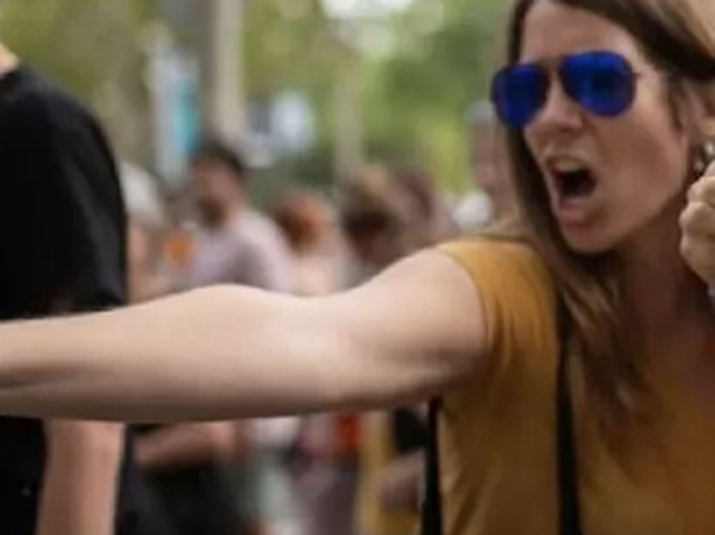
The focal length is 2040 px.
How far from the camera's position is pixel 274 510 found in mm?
10511

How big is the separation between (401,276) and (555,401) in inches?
9.5

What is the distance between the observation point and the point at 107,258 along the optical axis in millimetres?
2965

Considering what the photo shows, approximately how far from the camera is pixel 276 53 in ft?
120

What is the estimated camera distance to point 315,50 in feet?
125

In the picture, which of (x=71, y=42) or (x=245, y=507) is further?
(x=71, y=42)

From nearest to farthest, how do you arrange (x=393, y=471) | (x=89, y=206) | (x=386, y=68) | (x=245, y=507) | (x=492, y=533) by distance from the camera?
(x=492, y=533)
(x=89, y=206)
(x=393, y=471)
(x=245, y=507)
(x=386, y=68)

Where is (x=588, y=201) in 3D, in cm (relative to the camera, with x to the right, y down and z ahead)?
(29, -8, 254)

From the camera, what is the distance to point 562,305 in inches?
98.6

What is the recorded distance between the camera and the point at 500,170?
2760 mm

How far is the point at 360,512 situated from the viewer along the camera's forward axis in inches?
325

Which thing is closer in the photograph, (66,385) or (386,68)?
(66,385)

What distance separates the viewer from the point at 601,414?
247 cm

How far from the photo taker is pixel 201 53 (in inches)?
303

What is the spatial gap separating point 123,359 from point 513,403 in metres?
0.61

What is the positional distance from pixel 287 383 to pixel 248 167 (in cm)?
685

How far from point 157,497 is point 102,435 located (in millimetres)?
3573

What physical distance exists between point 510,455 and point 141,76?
2307 cm

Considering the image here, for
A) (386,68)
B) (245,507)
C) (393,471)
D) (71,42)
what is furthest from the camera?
(386,68)

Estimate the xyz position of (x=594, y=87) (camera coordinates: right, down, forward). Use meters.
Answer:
(0.30, -0.23, 2.53)

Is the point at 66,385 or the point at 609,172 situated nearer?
the point at 66,385

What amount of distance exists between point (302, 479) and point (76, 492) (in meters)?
5.90

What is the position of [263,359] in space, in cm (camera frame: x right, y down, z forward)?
(-10, 10, 212)
